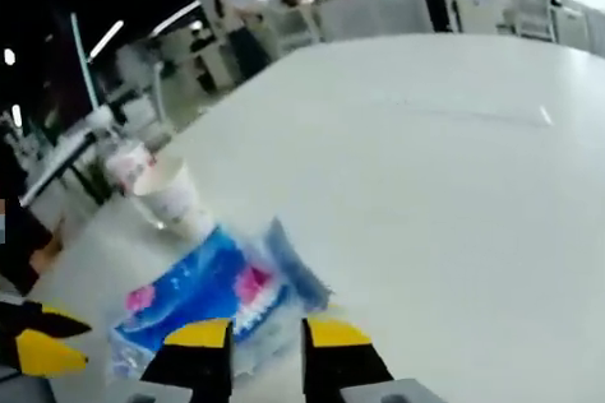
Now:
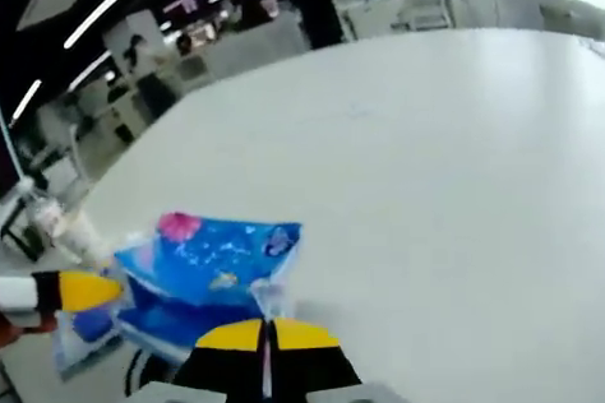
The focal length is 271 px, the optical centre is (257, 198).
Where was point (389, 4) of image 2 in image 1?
[497, 2]
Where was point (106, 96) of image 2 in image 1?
[189, 45]
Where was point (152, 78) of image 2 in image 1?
[243, 31]
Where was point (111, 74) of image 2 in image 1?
[198, 24]
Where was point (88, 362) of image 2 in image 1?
hidden
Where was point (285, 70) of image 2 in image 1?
[417, 45]
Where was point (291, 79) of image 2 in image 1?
[432, 56]
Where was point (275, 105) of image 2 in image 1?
[425, 80]
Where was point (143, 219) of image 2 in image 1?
[266, 187]
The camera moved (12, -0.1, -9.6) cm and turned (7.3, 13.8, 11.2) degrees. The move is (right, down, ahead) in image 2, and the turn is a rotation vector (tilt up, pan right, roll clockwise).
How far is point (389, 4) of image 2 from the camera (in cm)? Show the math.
In image 1: (497, 2)
Lens distortion: too large to triangulate
Estimated depth ≈ 218.0 cm
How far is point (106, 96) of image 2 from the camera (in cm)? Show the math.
In image 1: (189, 45)
Lens distortion: too large to triangulate
Estimated depth ≈ 391.6 cm
